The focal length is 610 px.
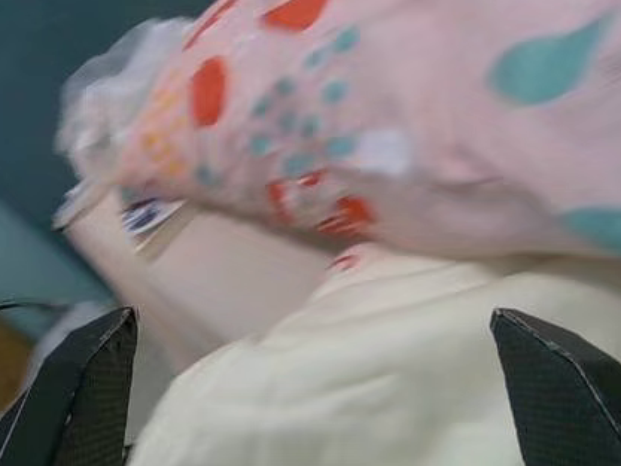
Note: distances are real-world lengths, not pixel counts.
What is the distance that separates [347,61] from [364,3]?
49 mm

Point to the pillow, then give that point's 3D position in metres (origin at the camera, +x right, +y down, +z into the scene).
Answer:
(505, 63), at (0.072, -0.063, 0.230)

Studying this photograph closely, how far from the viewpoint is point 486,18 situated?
252mm

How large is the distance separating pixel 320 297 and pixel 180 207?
0.353m

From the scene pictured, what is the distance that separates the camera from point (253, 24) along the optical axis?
1.501 feet

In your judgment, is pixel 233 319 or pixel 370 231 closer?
pixel 370 231

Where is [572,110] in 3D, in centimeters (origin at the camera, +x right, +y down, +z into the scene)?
(8.2, -3.8, 19.6)

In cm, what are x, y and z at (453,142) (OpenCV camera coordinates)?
(5.6, -3.6, 24.3)

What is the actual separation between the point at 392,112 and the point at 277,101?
112mm

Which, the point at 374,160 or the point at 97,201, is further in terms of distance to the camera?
the point at 97,201

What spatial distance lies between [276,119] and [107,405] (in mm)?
298

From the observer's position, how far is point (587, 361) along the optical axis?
89 millimetres

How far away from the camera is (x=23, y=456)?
0.224ft

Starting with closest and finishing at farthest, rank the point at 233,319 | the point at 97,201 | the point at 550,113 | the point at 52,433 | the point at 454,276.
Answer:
the point at 52,433 → the point at 550,113 → the point at 454,276 → the point at 233,319 → the point at 97,201

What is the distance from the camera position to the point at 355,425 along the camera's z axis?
0.762 ft

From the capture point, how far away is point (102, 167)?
3.086 ft

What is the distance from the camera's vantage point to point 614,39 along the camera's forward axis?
0.195m

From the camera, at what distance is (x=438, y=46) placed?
266mm
